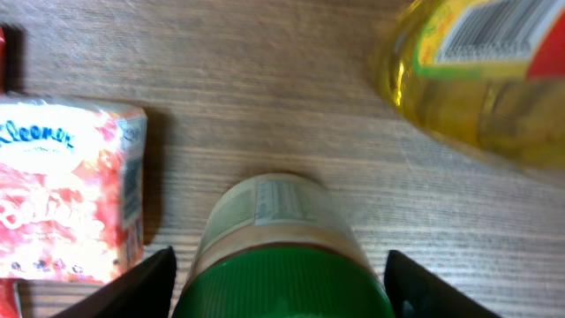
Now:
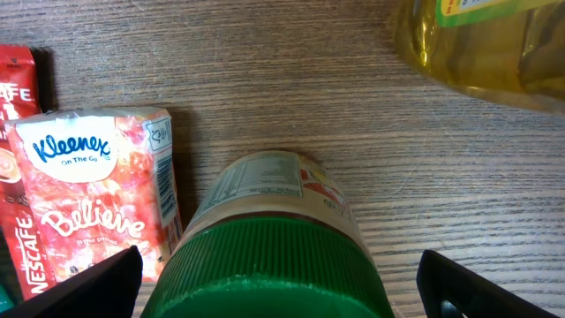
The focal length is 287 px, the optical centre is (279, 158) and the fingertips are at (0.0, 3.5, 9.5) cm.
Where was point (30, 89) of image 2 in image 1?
out of view
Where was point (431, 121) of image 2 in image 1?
[397, 153]
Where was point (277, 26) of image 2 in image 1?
[266, 44]
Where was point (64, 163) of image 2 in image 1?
[22, 151]
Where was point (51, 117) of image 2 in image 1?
[15, 100]
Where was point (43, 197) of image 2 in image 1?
out of view
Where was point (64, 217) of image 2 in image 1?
[12, 208]
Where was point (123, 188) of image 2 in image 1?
[85, 185]
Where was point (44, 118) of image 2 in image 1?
[7, 101]
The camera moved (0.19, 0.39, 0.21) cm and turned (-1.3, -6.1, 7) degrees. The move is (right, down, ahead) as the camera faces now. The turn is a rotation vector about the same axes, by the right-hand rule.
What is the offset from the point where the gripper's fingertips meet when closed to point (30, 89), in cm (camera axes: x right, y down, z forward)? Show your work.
Match in image 1: out of view, so can't triangulate
Estimated depth ≈ 11.7 cm
Right of the camera = (x - centre x) · depth / focal length = (30 - 279) · 11.7 / 287 = -10.2 cm
Down from the camera = (y - centre y) · depth / focal length = (89 - 158) · 11.7 / 287 = -2.8 cm
From the fingertips = (right, down, depth) - fingertips = (-10.2, -2.8, 11.7) - (0.0, 3.5, 9.5) = (-10.2, -6.3, 2.2) cm
Between the fingers? no
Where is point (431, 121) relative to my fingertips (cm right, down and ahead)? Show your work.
Match in image 1: (397, 153)
Lens distortion: small
Without the rotation = (397, 153) rotated by (1.3, 6.1, -7) degrees = (433, 129)
Disparity in y = 129 - 121 = 8 px, too small to triangulate
Estimated depth ≈ 12.7 cm
Right of the camera = (x - centre x) · depth / focal length = (431 - 279) · 12.7 / 287 = 6.7 cm
Down from the camera = (y - centre y) · depth / focal length = (121 - 158) · 12.7 / 287 = -1.6 cm
From the fingertips = (right, down, depth) - fingertips = (6.7, -1.6, 12.7) - (0.0, 3.5, 9.5) = (6.7, -5.1, 3.2) cm
Between the fingers? no
